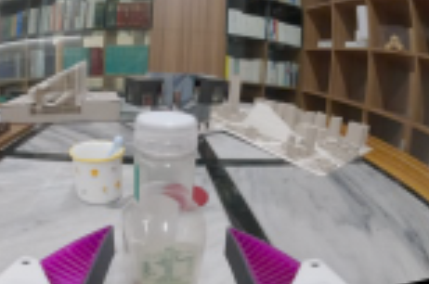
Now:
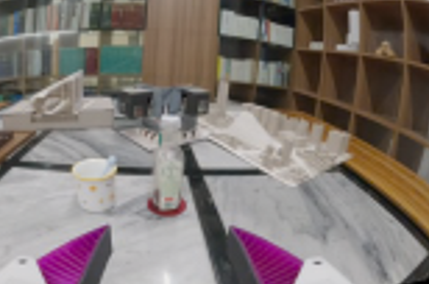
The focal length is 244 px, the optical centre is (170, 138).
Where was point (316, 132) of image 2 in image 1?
[334, 125]
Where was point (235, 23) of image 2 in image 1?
[243, 23]
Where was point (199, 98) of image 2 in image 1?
[213, 85]
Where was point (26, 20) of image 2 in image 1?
[29, 21]
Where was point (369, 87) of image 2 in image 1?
[379, 84]
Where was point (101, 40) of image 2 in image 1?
[107, 40]
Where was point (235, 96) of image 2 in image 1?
[243, 97]
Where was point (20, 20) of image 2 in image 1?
[23, 21]
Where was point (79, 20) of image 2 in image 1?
[83, 20]
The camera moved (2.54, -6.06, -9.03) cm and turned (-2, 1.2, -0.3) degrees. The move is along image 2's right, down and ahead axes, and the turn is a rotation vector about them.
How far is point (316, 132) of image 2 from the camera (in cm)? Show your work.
Same point in image 1: (334, 125)
Lens distortion: too large to triangulate
Depth by eye: about 102.2 cm
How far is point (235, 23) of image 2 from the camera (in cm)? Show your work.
Same point in image 1: (243, 23)
Lens distortion: too large to triangulate
Depth by eye: about 229.4 cm
